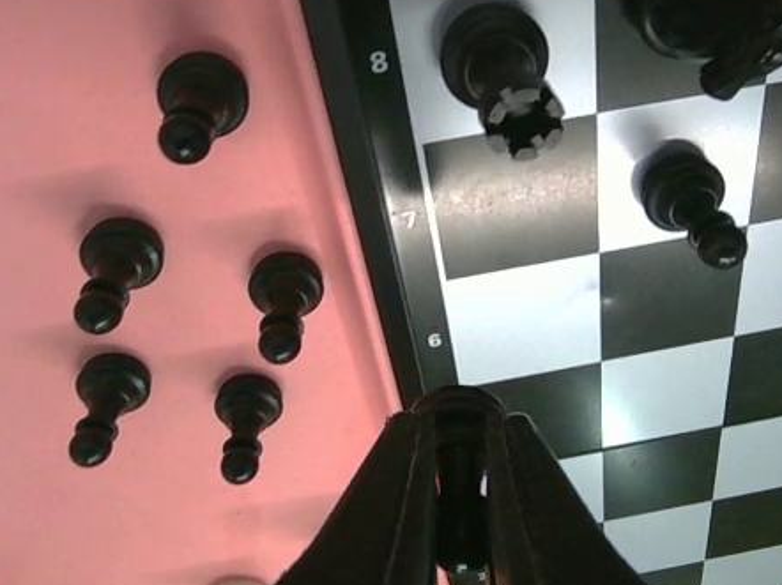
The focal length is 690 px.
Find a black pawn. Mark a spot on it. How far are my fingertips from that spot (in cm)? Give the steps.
Where the fingertips would meet: at (462, 454), depth ≈ 9.5 cm
Black pawn: at (112, 386), depth ≈ 15.1 cm
Forward = object depth - fingertip depth = 15.1 - 9.5 = 5.6 cm
Right of the fingertips ≈ -7.7 cm
Down from the fingertips ≈ 0.6 cm
Straight-line distance = √(forward² + right² + down²) = √(5.6² + (-7.7)² + 0.6²) = 9.5 cm
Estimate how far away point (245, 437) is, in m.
0.155
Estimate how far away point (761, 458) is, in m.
0.186
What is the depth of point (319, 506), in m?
0.193
